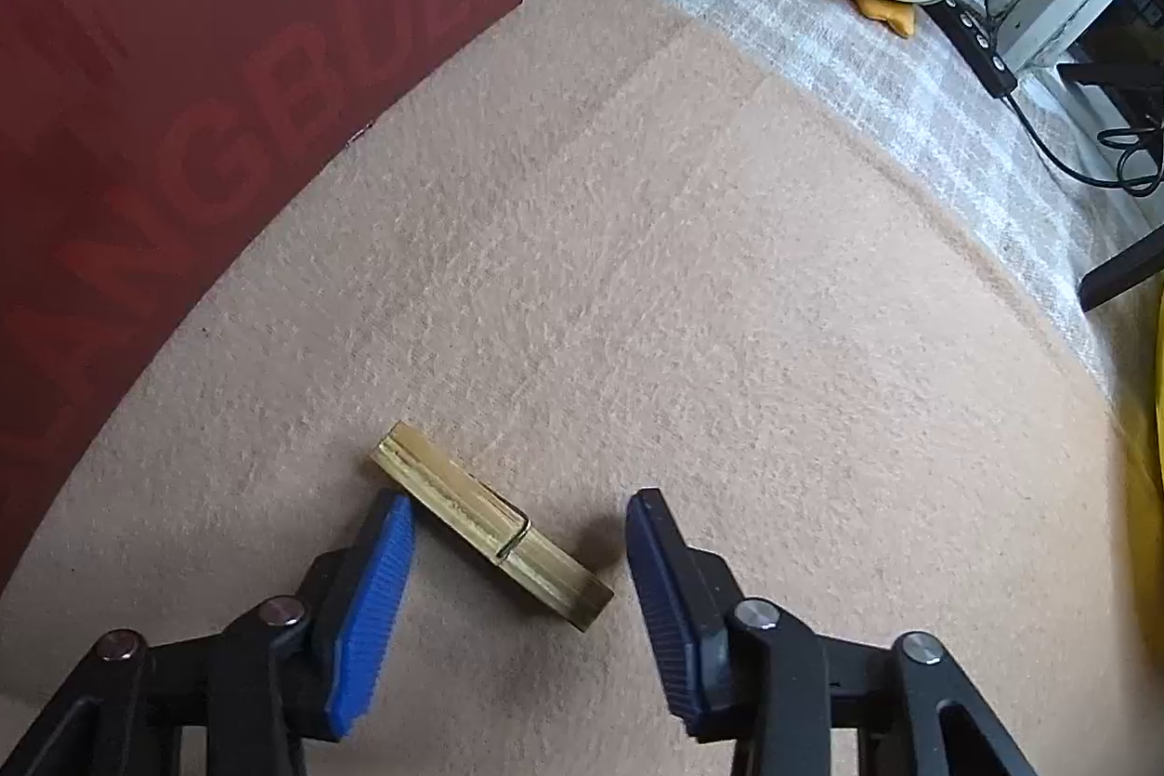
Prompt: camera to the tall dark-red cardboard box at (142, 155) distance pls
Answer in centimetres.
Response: 8.8 centimetres

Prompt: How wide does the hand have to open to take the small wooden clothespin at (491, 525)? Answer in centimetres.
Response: 1.2 centimetres

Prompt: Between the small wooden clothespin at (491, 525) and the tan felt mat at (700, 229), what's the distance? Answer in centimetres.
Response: 9.5 centimetres

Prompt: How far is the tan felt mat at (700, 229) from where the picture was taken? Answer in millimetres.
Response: 148 millimetres

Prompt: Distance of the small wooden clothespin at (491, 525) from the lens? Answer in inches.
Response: 4.5 inches

